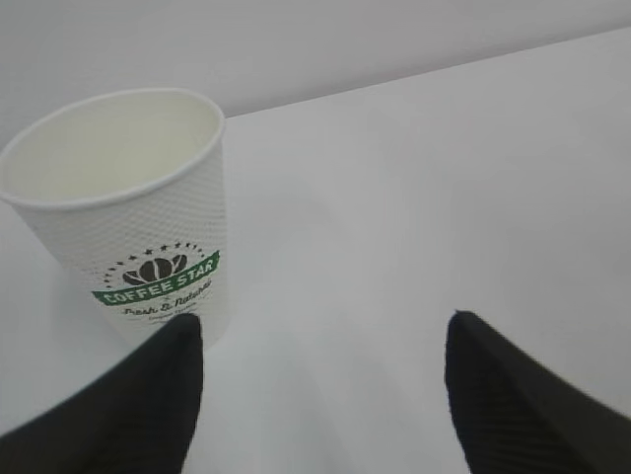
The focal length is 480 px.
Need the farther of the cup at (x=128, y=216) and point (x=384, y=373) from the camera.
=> point (x=384, y=373)
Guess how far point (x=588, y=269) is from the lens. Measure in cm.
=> roughly 34cm
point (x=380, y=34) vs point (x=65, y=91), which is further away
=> point (x=380, y=34)
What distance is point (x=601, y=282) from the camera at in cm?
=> roughly 33cm
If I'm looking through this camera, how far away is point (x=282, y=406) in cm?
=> roughly 25cm
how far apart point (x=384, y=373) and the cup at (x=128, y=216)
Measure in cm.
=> roughly 16cm
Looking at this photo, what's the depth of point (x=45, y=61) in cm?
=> roughly 43cm
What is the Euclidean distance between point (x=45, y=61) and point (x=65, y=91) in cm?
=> roughly 3cm
